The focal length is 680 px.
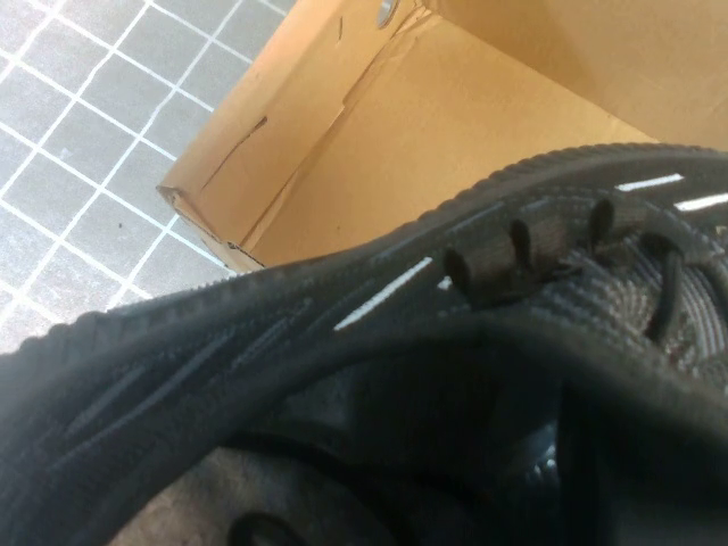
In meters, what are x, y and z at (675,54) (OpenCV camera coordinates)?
(0.155, -0.110, 0.334)

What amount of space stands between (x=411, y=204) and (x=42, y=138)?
0.238 m

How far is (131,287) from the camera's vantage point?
410mm

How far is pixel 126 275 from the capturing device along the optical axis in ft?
1.352

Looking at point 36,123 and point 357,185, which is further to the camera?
point 36,123

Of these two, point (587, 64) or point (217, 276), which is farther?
point (217, 276)

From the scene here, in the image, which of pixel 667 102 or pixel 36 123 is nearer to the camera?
pixel 667 102

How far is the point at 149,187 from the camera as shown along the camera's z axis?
1.390 feet

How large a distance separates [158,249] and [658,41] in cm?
29.4

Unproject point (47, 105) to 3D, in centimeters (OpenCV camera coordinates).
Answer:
(-19.4, -11.1, 43.7)

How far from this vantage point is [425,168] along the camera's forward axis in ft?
1.247

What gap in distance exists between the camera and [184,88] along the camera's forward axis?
43.7 cm

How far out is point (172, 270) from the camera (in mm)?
412

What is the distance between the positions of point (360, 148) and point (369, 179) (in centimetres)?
1.9

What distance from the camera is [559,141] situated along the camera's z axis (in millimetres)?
385

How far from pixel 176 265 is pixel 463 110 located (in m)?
0.191

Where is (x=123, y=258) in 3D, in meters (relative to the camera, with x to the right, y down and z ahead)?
(-0.139, -0.013, 0.414)

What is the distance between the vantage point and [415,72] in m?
0.390

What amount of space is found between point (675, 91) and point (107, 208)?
327 millimetres

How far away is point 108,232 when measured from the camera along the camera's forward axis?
0.418 meters
